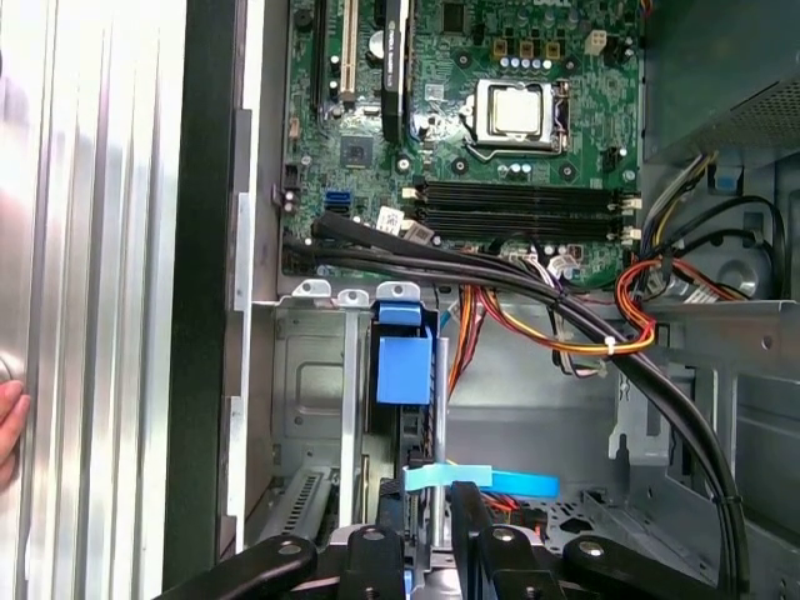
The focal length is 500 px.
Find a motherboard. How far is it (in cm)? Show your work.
Location: (454, 124)
Edges: (285, 143), (636, 143)
Size in the image = 636 - 285 = 351 px
Real size ~ 24.4 cm
Distance from the camera = focal length * real size / size in the image = 500 * 24.4 / 351 = 34.8 cm
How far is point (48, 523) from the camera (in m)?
0.341
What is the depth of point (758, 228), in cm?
35.3
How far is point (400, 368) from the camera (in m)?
0.195
